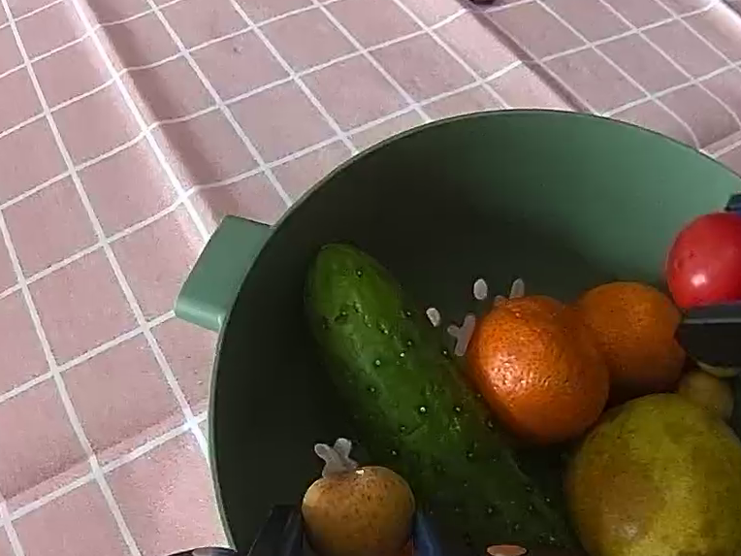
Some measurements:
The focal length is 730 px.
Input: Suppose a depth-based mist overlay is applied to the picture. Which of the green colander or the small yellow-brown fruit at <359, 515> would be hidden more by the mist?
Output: The green colander
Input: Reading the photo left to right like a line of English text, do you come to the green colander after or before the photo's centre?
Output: After
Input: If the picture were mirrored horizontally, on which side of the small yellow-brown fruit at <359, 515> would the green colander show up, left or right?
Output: Left
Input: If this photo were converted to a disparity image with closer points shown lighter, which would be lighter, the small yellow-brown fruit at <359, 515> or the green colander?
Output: The small yellow-brown fruit
